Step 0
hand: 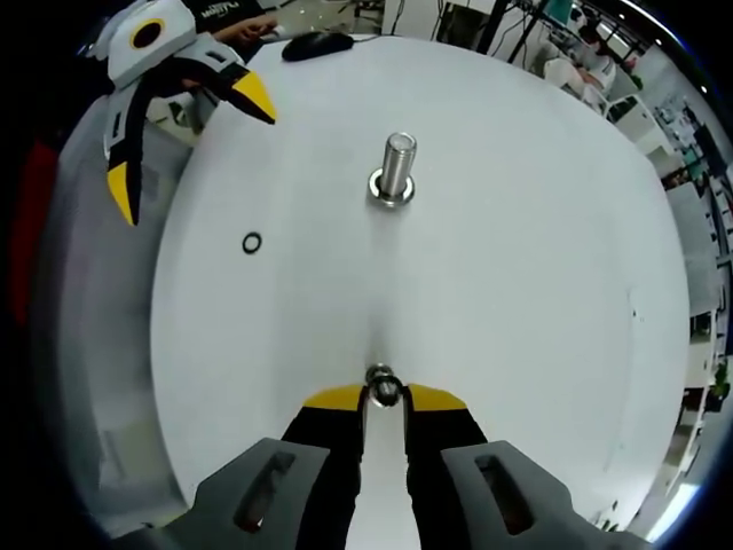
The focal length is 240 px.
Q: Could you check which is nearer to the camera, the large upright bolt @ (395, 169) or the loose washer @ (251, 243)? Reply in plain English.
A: The large upright bolt, it seems.
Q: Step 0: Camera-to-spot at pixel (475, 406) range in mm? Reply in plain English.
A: It's 165 mm away.
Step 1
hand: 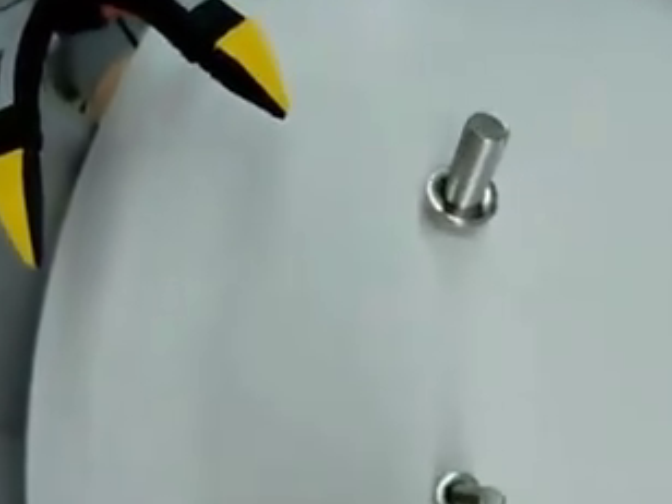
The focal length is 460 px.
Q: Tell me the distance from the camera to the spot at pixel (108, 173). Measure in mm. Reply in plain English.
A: The depth is 267 mm.
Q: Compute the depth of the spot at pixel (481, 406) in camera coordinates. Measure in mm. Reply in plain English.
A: 193 mm from the camera.
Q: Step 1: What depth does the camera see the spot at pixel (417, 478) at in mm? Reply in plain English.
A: It's 180 mm away.
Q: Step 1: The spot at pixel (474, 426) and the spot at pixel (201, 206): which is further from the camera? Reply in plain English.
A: The spot at pixel (201, 206) is further away.
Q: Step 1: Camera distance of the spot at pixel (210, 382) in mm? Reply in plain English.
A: 204 mm.
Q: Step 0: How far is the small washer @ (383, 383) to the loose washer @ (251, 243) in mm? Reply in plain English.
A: 147 mm or so.
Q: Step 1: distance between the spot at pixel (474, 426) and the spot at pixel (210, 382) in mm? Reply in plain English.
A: Just about 123 mm.
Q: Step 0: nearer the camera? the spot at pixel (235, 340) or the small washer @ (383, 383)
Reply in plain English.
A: The nearer one is the small washer @ (383, 383).
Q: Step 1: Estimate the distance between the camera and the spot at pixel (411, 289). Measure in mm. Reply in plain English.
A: Its depth is about 221 mm.
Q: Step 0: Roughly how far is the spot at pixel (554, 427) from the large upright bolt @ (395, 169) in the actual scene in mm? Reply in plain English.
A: Estimated: 282 mm.
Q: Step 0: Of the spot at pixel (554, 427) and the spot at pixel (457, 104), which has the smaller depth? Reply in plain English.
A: It's the spot at pixel (554, 427).
